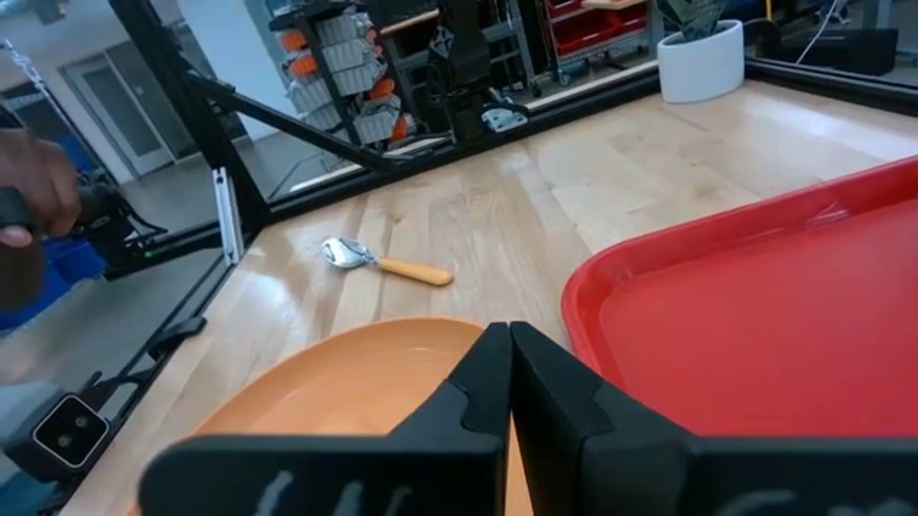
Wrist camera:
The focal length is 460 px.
In the pointing direction, the distance still to close between the jaws and the tray near 740,317 is 14 centimeters.
Looking through the camera, the spoon near 349,255 is about 49 centimeters away.
